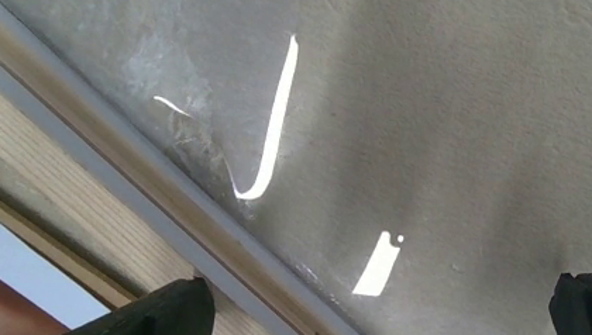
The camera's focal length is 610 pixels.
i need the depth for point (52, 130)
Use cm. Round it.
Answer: 17 centimeters
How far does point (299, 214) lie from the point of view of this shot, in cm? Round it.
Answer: 17 centimeters
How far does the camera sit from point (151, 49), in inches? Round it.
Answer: 6 inches
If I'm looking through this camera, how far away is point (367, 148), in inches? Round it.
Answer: 6 inches
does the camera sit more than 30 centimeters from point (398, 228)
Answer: no
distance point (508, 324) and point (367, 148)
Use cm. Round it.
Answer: 6 centimeters
